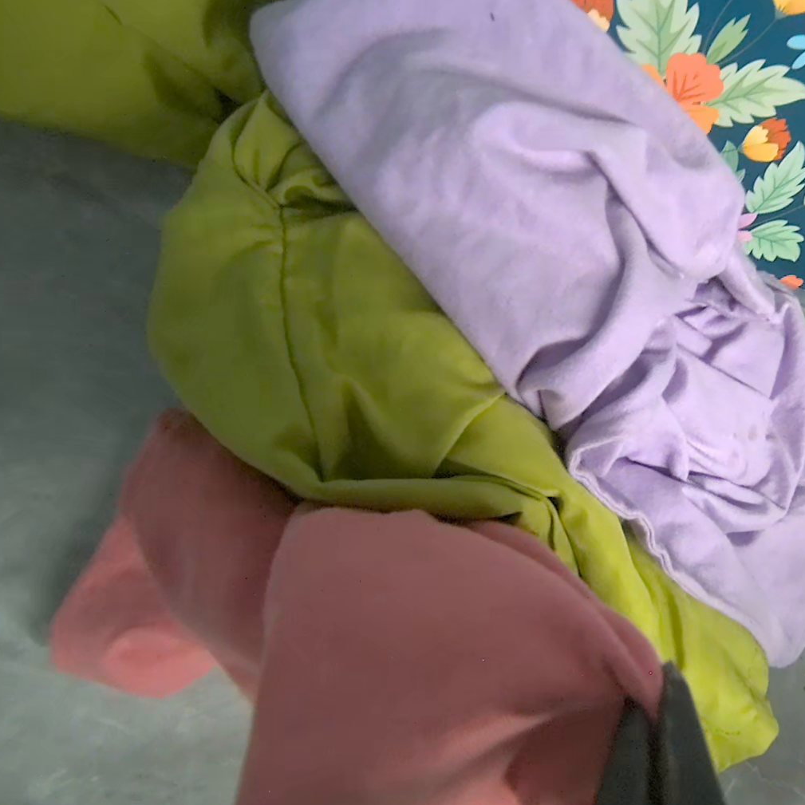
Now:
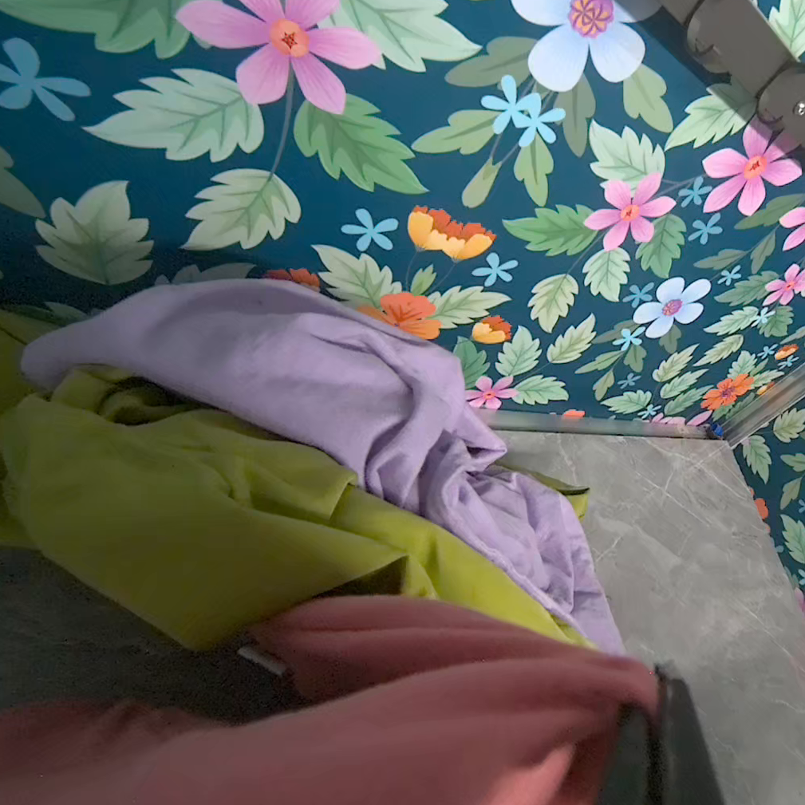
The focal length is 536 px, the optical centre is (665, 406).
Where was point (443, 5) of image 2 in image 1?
out of view
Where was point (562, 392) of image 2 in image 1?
[795, 250]
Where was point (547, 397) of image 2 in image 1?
[777, 253]
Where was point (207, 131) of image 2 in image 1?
out of view
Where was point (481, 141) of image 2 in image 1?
out of view
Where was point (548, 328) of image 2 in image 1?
out of view
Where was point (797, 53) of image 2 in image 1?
out of view
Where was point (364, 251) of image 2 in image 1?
out of view
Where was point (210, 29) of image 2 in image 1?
out of view
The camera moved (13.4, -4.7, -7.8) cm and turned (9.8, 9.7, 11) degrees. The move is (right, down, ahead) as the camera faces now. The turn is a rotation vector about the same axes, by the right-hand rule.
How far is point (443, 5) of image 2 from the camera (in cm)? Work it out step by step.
In image 1: out of view, so can't triangulate
Depth by eye ~ 26.8 cm
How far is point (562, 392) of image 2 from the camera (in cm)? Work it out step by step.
In image 1: (795, 250)
Lens distortion: small, but non-square pixels can throw off triangulation
Depth by eye ~ 61.9 cm
